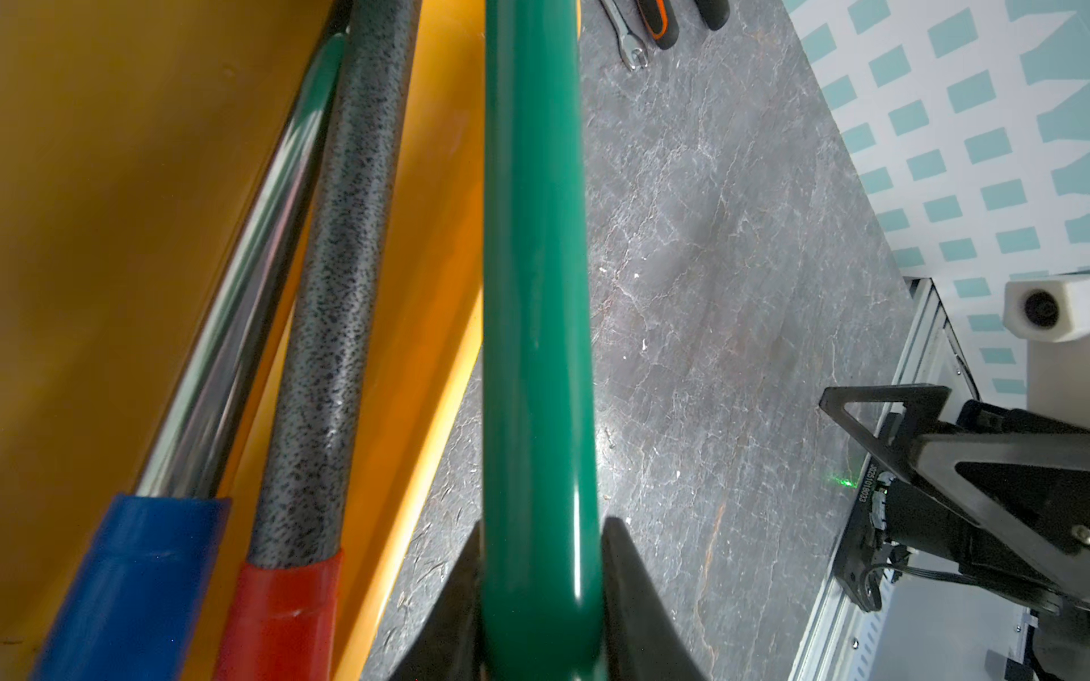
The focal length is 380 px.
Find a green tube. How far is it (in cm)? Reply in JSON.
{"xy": [543, 559], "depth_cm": 5.8}
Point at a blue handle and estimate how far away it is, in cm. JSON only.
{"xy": [126, 618], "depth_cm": 8.9}
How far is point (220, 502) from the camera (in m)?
0.104
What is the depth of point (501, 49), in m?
0.075
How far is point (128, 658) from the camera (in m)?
0.088
